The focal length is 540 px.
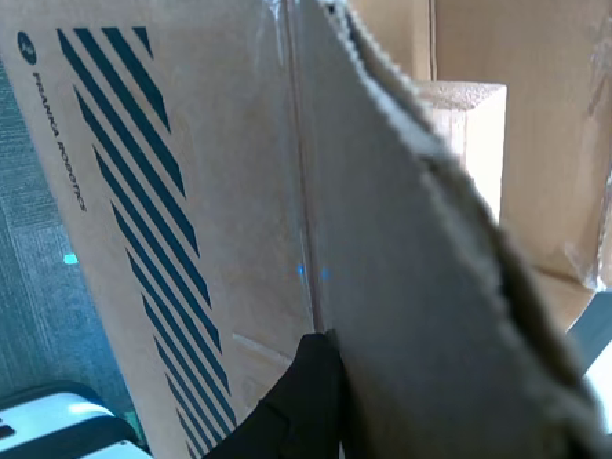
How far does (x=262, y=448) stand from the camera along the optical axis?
60mm

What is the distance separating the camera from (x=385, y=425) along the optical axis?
0.243 feet

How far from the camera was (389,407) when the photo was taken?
0.073 meters

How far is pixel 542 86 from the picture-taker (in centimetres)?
28.7

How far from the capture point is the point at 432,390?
2.47 inches

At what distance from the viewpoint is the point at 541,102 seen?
292 millimetres

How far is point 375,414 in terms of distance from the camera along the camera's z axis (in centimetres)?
7.8
